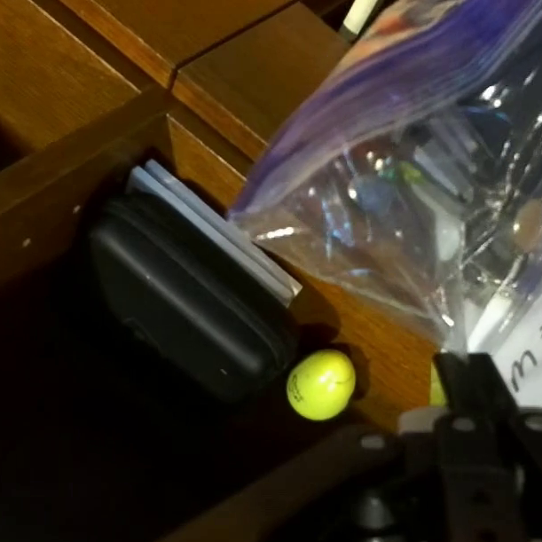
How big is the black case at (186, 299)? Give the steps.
Actual size ~ 11.5 cm
Endpoints: (97, 221), (274, 376)
Size in pixels = sqrt((274 - 97)**2 + (376 - 221)**2) = 235 px
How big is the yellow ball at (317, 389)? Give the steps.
Actual size ~ 4.5 cm
Endpoints: (293, 409), (351, 362)
Size in pixels = sqrt((351 - 293)**2 + (409 - 362)**2) = 75 px
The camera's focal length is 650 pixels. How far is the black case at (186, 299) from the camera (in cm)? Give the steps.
Distance = focal length * actual size / size in pixels = 650 * 11.5 / 235 = 31.8 cm
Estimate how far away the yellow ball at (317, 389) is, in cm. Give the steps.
Distance = focal length * actual size / size in pixels = 650 * 4.5 / 75 = 39.0 cm
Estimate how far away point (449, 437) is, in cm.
12.3
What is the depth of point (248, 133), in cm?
33.2
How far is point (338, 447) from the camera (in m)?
0.12
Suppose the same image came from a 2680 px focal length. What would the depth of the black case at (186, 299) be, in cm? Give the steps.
Distance = focal length * actual size / size in pixels = 2680 * 11.5 / 235 = 131.1 cm
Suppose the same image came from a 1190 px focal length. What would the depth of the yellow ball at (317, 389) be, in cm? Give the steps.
Distance = focal length * actual size / size in pixels = 1190 * 4.5 / 75 = 71.4 cm
